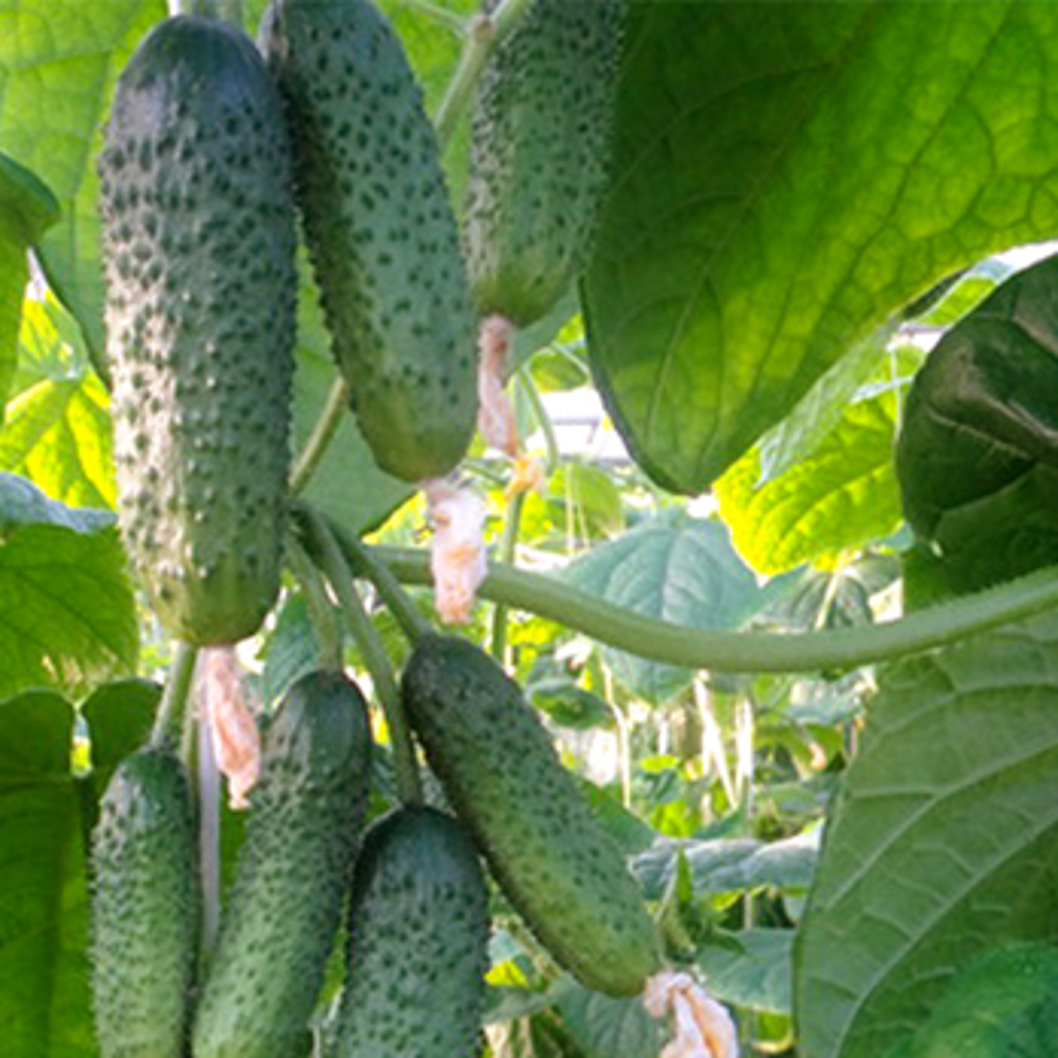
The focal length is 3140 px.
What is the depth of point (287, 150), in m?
0.523
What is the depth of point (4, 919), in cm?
72.8
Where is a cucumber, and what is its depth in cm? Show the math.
Pixel: (202, 323)
Edges: (190, 19), (208, 639)
Size in pixels = √((208 − 190)² + (639 − 19)²) = 620 px
Actual size ≈ 10.1 cm
Distance from the camera = focal length × actual size ÷ size in pixels = 3140 × 10.1 ÷ 620 = 51.2 cm
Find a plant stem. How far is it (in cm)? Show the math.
Pixel: (372, 658)
Edges: (311, 512), (421, 801)
Size in pixels = √((421 − 311)² + (801 − 512)²) = 309 px
Actual size ≈ 5.5 cm
Distance from the camera = focal length × actual size ÷ size in pixels = 3140 × 5.5 ÷ 309 = 55.9 cm
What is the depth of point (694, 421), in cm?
66.6
